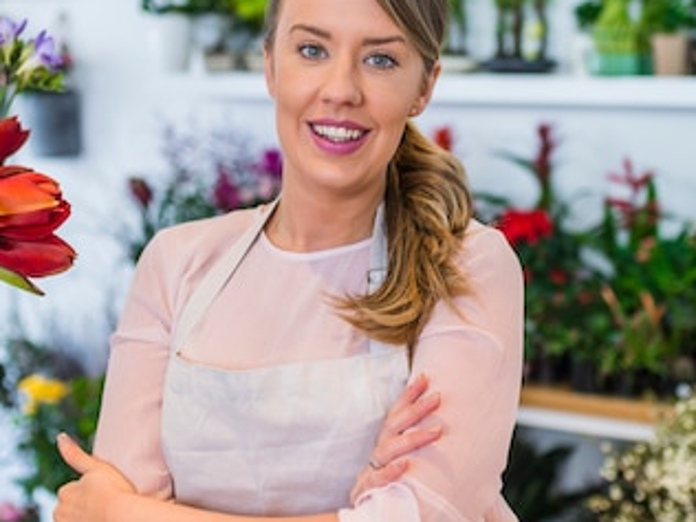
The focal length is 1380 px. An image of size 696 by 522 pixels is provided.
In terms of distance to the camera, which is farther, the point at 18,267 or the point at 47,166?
the point at 47,166

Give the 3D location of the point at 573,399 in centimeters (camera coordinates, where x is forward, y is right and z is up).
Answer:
(293, 48, -29)

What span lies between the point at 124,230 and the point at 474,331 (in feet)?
6.95

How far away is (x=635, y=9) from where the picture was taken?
3.00 m

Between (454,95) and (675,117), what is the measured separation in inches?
19.9

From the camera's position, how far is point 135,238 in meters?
3.61

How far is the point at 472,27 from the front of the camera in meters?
3.37

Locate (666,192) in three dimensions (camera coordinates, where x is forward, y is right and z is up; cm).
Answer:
(318, 73, 16)

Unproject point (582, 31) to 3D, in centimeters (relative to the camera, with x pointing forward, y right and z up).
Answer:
(311, 53, 52)

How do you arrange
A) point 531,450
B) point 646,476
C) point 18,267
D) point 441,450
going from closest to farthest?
1. point 18,267
2. point 441,450
3. point 646,476
4. point 531,450

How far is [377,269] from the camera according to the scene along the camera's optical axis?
1.54 m

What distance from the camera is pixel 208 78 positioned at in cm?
349

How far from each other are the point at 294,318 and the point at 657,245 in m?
1.60

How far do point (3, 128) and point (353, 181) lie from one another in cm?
47

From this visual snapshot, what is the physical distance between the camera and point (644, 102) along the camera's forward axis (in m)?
2.92

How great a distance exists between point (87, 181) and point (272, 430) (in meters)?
2.66

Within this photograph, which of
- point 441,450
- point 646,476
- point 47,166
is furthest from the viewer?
point 47,166

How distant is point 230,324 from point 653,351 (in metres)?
1.53

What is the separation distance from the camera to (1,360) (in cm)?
402

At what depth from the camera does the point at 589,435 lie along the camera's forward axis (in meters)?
3.16

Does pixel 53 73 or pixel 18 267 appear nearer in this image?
pixel 18 267

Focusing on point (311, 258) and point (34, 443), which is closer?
point (311, 258)

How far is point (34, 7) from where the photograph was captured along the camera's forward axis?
4028mm
